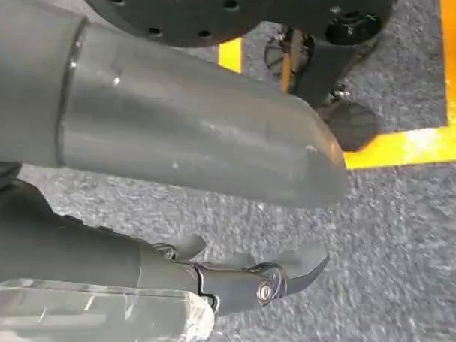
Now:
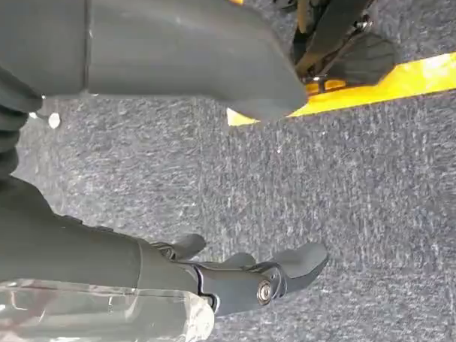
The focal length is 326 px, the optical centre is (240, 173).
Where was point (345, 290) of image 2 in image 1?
out of view
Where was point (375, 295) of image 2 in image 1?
out of view
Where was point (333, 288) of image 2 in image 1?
out of view
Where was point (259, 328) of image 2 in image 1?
out of view
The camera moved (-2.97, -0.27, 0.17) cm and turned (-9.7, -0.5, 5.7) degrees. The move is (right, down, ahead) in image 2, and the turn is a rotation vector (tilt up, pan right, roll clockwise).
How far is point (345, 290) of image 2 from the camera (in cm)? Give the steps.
Same point in image 1: out of view, so can't triangulate
Depth by eye ≈ 59.0 cm
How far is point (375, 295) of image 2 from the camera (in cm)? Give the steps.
Same point in image 1: out of view, so can't triangulate
Depth by eye ≈ 56.7 cm
